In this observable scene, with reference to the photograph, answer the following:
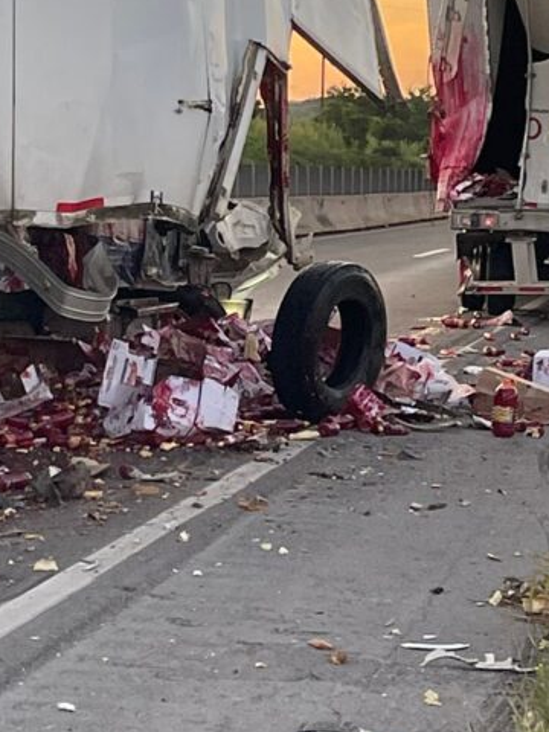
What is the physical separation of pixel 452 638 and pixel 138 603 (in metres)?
1.21

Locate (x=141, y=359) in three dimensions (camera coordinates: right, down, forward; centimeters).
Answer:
(-79, -4, 1161)

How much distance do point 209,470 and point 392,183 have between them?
145 ft

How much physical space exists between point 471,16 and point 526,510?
10878 mm

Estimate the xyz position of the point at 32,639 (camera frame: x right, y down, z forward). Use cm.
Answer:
(-82, 93, 673)

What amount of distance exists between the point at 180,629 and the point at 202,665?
484 mm

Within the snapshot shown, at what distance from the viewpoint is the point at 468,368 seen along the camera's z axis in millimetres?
15314

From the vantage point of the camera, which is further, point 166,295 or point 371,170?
point 371,170

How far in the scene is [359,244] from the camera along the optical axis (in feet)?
119

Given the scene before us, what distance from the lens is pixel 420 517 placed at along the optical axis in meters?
9.25

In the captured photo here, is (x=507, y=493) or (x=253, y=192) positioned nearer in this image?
(x=507, y=493)

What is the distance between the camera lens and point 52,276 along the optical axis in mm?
10838

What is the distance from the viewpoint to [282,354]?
11878 mm

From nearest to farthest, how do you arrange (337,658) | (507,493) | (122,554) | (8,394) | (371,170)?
(337,658) → (122,554) → (507,493) → (8,394) → (371,170)

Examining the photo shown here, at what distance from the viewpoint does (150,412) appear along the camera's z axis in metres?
11.3

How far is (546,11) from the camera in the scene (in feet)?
62.7

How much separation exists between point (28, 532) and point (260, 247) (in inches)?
204

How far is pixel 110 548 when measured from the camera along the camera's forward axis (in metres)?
8.28

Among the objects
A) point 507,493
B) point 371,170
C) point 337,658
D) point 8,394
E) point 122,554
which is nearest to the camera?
point 337,658

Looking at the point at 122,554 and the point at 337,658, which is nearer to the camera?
the point at 337,658

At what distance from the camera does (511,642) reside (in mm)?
6845

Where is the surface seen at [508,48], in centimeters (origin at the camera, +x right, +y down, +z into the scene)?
(239, -324, 1992)

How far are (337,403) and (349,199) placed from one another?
102 feet
